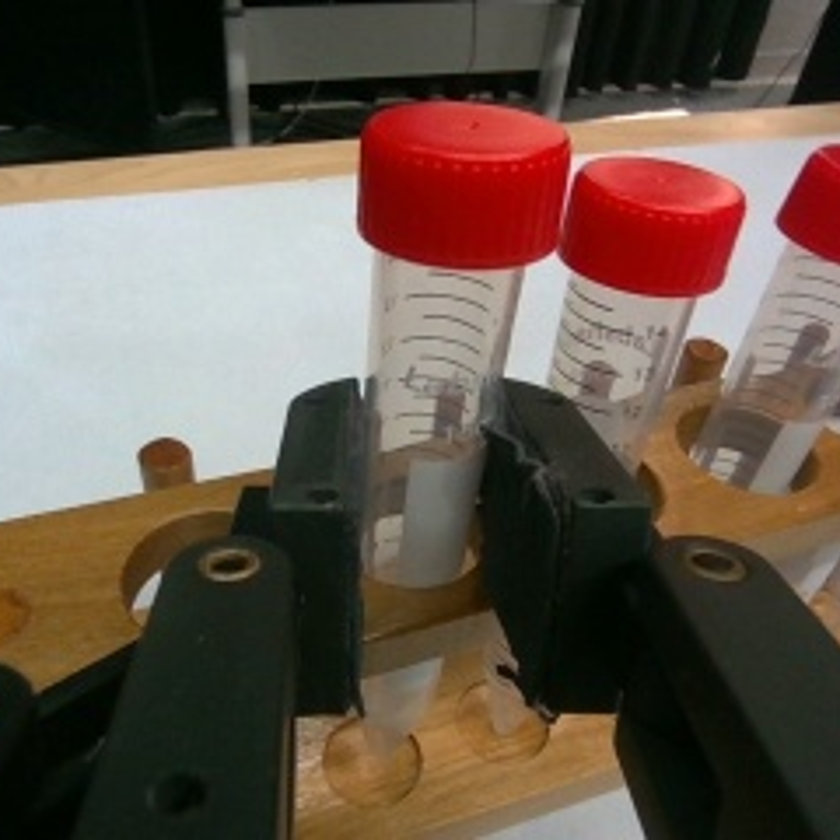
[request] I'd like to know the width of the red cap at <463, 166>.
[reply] About 1.8 centimetres across.
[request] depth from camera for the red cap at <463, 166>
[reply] I'd estimate 6.6 centimetres.
